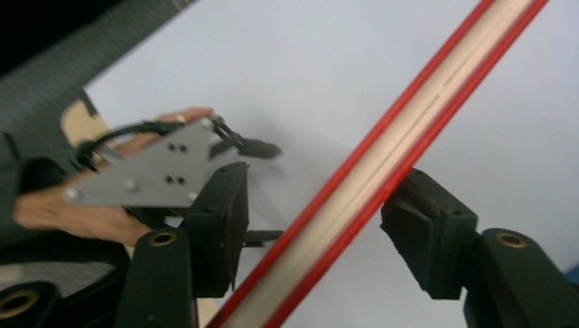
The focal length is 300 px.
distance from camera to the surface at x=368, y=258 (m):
0.28
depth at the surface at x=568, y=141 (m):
0.28
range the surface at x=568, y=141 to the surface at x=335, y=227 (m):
0.33
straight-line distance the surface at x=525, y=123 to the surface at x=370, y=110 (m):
0.15
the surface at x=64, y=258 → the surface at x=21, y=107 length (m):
1.19
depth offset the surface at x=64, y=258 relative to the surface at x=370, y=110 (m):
0.13
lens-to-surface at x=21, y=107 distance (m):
1.24
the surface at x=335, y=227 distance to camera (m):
0.08
